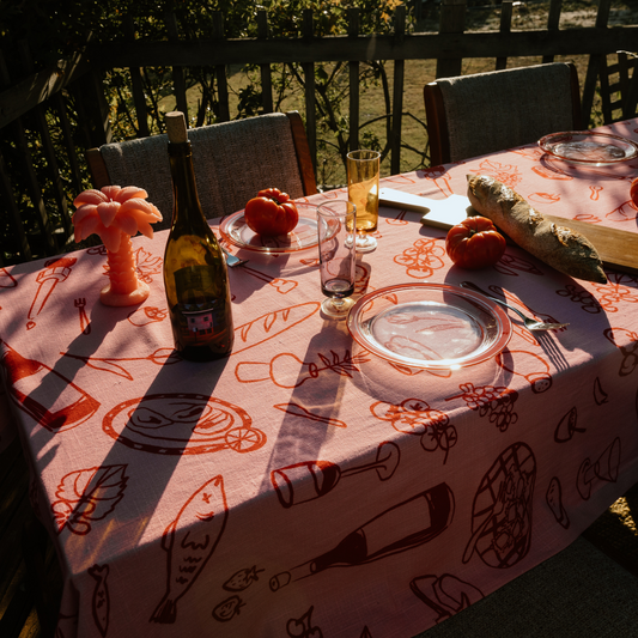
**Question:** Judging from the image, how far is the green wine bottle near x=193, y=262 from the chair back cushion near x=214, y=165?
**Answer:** approx. 61.5 centimeters

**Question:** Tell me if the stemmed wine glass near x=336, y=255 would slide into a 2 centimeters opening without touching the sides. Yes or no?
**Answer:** no

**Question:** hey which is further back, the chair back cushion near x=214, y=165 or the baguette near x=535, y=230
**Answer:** the chair back cushion

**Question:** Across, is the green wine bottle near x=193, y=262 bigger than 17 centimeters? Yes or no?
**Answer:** no

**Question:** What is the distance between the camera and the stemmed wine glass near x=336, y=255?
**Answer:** approx. 114.0 centimeters

